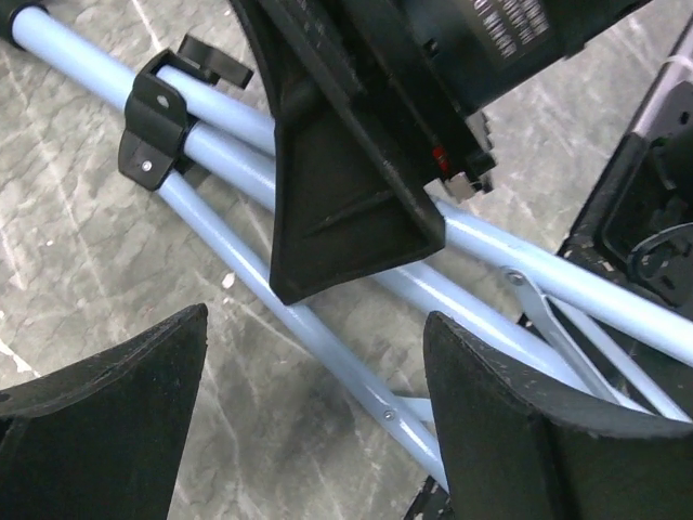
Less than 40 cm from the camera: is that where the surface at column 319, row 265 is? Yes
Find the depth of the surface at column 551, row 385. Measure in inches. Looks like 3.5 in.
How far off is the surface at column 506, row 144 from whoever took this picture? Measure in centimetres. Approximately 31.3 cm.
